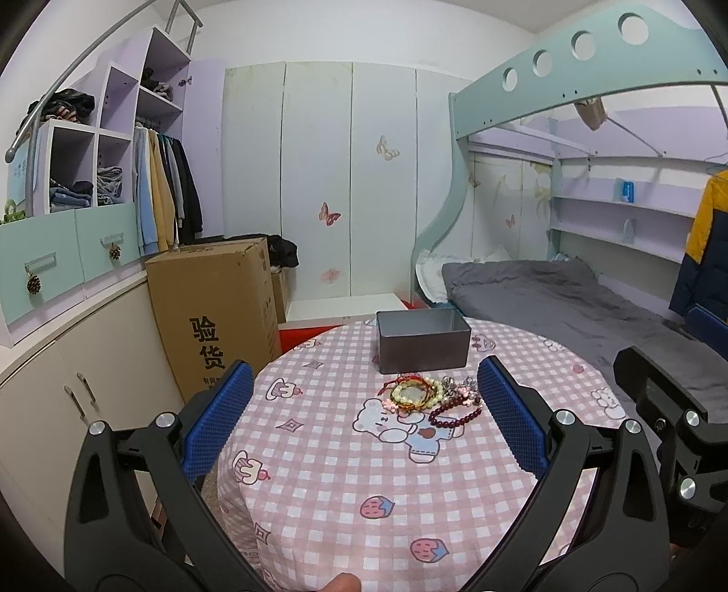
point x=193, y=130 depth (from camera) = 1.2 meters
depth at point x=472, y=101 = 1.2 meters
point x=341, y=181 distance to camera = 1.5 meters
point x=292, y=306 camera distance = 1.6 meters
